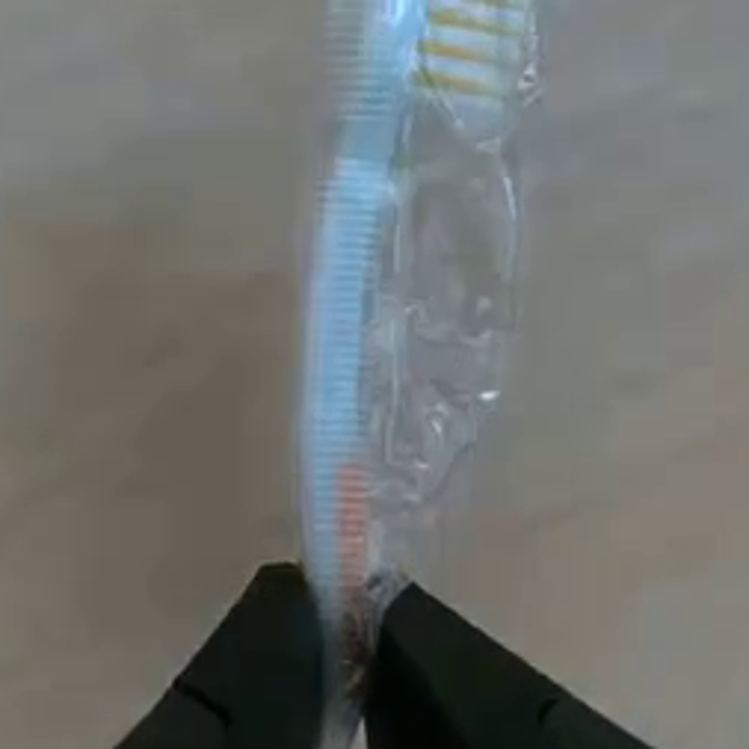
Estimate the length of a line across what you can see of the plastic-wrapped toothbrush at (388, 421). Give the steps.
Real size ~ 2.3 cm
Edge pixels: (303, 417), (478, 427)
Size in pixels = sqrt((478 - 303)**2 + (427 - 417)**2) = 175 px
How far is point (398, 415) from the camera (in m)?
0.12
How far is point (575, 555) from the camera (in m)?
0.13
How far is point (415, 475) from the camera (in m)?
0.12
